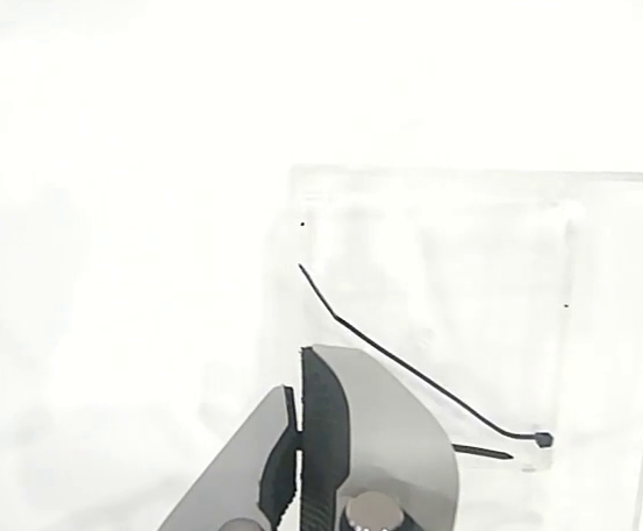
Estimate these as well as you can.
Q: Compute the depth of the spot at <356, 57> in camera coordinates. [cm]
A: 17.7 cm
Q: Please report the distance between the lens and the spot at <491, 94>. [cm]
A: 17.8 cm
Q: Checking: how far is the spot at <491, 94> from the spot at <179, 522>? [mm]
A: 148 mm
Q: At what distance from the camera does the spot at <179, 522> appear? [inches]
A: 3.4 in
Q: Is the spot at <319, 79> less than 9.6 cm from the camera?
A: nope
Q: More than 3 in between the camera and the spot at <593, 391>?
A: yep
